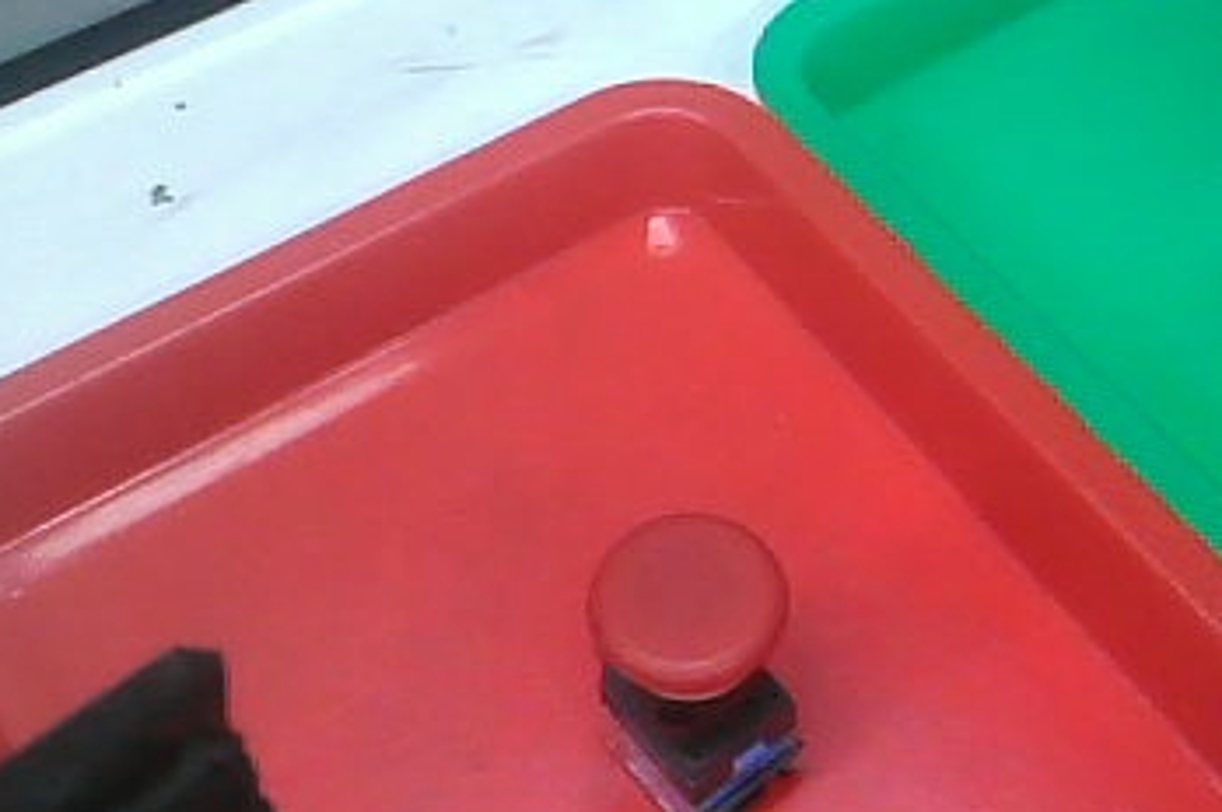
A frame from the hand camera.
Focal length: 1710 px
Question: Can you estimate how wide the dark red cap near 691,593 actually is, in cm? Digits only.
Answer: 3.6

